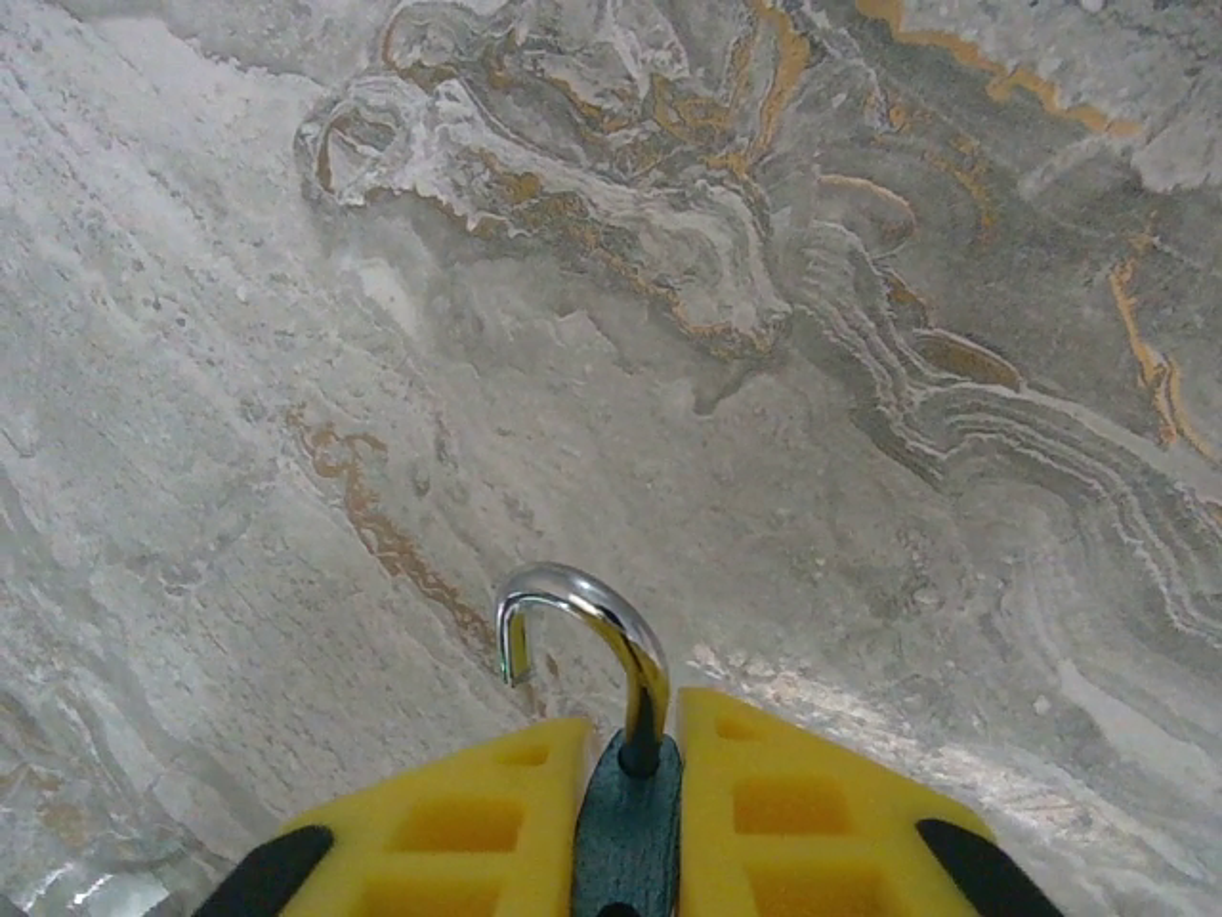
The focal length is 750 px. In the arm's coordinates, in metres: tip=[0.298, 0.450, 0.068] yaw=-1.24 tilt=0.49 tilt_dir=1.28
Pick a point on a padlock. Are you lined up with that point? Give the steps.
Padlock: pixel (627, 831)
Spot straight below the gripper: (723, 611)
Error right in the picture ≈ 0.009 m (as if seen from straight overhead; perspective puts the point's pixel left of the landing spot)
Error up in the picture ≈ 0.002 m
Picture right, in the arm's axes = (cos(yaw), sin(yaw)) = (cos(-1.24), sin(-1.24)) = (0.325, -0.946)
Picture up, in the arm's axes = (-sin(yaw), cos(yaw)) = (0.946, 0.325)
Move = error right * picture right + error up * picture up = 0.009 * (0.325, -0.946) + 0.002 * (0.946, 0.325) = (0.005, -0.008) m
Target = tip + move = (0.298, 0.450) + (0.005, -0.008) = (0.303, 0.442) m
Length of the move = sqrt(0.005^2 + (-0.008)^2) = 0.009 m
Lined up (within 0.02 m)? 0.009 < 0.02, so yes
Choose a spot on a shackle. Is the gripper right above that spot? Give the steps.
Shackle: pixel (604, 608)
Spot straight below the gripper: (723, 611)
Error right in the picture ≈ 0.003 m
Error up in the picture ≈ 0.022 m
Picture right, in the arm's axes = (cos(yaw), sin(yaw)) = (cos(-1.24), sin(-1.24)) = (0.325, -0.946)
Picture up, in the arm's axes = (-sin(yaw), cos(yaw)) = (0.946, 0.325)
Move = error right * picture right + error up * picture up = 0.003 * (0.325, -0.946) + 0.022 * (0.946, 0.325) = (0.022, 0.004) m
Target = tip + move = (0.298, 0.450) + (0.022, 0.004) = (0.320, 0.454) m
Length of the move = sqrt(0.022^2 + 0.004^2) = 0.022 m
Lined up (within 0.02 m)? 0.022 >= 0.02, so no
